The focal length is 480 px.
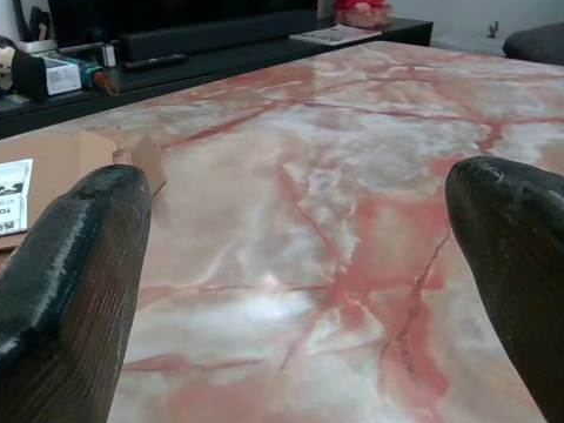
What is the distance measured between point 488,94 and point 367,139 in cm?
21.1

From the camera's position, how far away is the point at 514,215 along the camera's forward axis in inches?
3.09

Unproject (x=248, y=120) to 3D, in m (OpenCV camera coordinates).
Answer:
(-0.036, -0.095, 0.491)

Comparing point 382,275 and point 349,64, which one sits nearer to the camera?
point 382,275

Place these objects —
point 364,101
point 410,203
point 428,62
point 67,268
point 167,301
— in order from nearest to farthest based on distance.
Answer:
1. point 67,268
2. point 167,301
3. point 410,203
4. point 364,101
5. point 428,62

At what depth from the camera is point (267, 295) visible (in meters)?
0.25

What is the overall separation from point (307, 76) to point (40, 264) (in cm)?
61.4

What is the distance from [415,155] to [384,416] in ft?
0.86

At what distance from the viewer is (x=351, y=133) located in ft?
1.49

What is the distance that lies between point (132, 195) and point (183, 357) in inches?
5.85

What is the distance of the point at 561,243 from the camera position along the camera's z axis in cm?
6.8

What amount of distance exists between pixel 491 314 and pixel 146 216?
7.0 centimetres

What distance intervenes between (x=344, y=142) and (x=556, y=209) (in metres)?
0.37

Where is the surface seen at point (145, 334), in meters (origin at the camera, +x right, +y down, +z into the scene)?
(-0.067, 0.060, 0.225)

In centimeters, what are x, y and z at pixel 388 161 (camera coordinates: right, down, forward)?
(8.7, -4.1, 40.0)

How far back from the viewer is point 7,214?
0.30 meters

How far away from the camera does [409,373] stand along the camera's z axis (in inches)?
8.30

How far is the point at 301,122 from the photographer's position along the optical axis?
0.48m

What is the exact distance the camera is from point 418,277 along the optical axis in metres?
0.27

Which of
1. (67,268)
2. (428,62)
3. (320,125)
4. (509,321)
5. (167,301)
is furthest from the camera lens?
(428,62)

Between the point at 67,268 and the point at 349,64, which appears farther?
the point at 349,64

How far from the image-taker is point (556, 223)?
7.0 cm

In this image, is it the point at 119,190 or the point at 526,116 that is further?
the point at 526,116
